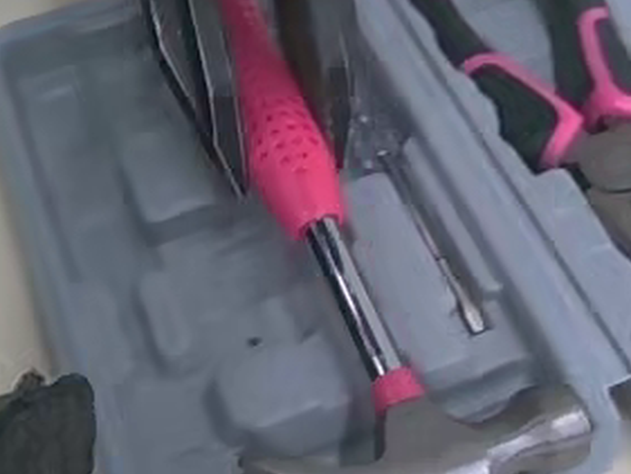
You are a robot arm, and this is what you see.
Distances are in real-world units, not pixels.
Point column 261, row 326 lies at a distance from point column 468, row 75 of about 4 in.
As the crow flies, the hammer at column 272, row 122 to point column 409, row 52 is 2 in.
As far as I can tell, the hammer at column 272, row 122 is 9 in from the camera.
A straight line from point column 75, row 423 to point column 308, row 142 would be 6 in long.
